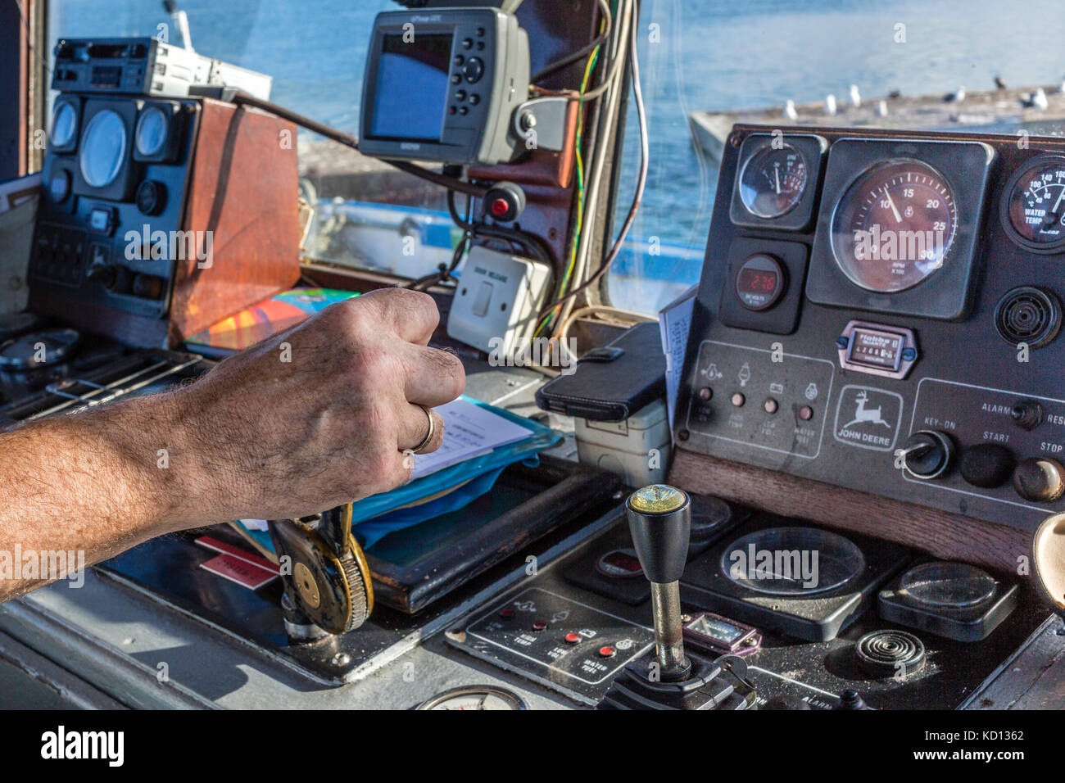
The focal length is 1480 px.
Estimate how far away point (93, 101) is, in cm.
164.2
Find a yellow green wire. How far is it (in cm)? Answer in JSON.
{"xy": [581, 188], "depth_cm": 149.1}
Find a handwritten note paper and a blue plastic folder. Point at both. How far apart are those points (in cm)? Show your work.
Handwritten note paper: pixel (468, 436), depth: about 118.6 cm
Blue plastic folder: pixel (442, 485), depth: about 112.8 cm
Gap in the image plane: about 3.9 cm
Depth gap = 118.6 - 112.8 = 5.8 cm
Total distance = sqrt(gap in the image plane^2 + depth gap^2) = sqrt(3.9^2 + 5.8^2) = 7.0 cm
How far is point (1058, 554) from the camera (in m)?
0.935
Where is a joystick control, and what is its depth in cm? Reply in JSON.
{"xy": [668, 652], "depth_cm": 89.9}
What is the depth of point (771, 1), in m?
1.421
